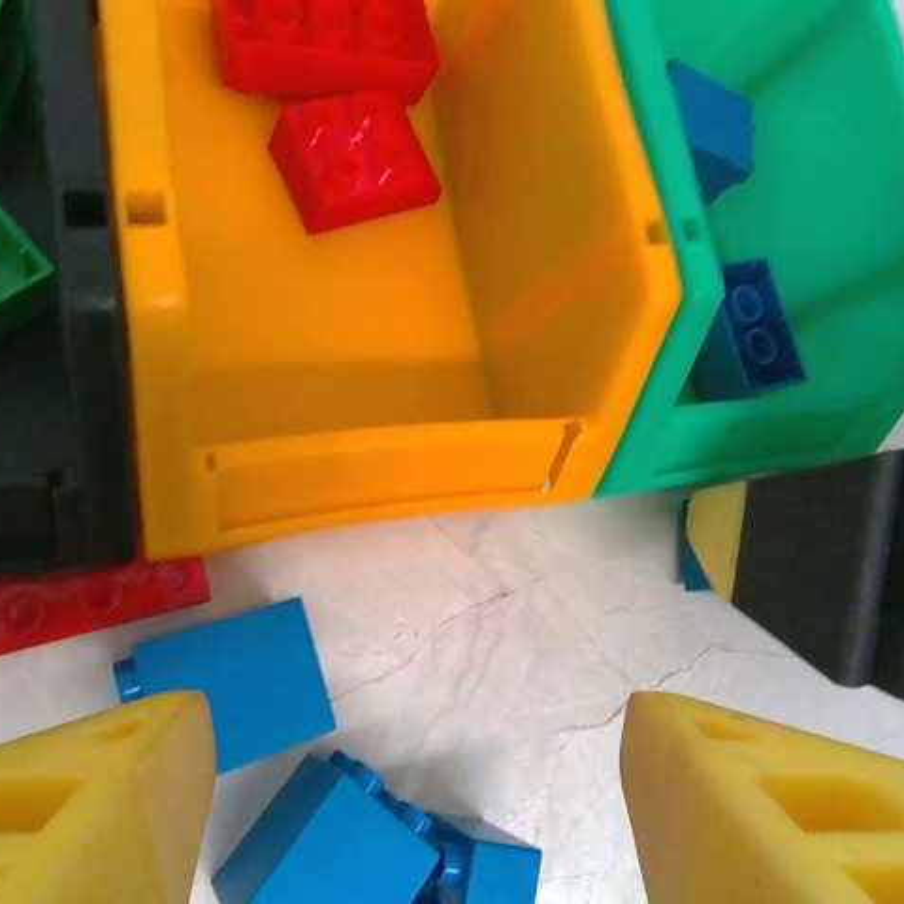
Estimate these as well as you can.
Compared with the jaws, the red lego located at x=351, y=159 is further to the left in the image.
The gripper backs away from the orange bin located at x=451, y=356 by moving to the left.
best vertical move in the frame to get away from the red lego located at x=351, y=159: down
